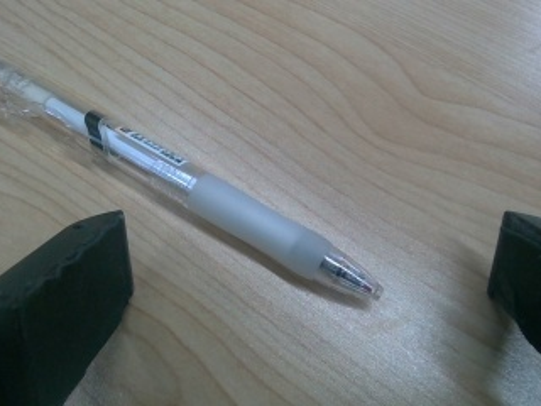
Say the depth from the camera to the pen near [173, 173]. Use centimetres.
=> It's 10.2 cm away.
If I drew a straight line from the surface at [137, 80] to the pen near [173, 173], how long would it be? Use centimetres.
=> Roughly 4.9 cm in a straight line.
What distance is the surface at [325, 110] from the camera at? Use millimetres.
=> The camera is 122 mm from the surface at [325, 110].
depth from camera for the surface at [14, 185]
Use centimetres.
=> About 11.2 cm from the camera.
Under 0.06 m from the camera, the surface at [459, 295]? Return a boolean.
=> false
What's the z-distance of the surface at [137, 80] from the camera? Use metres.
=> About 0.130 m.
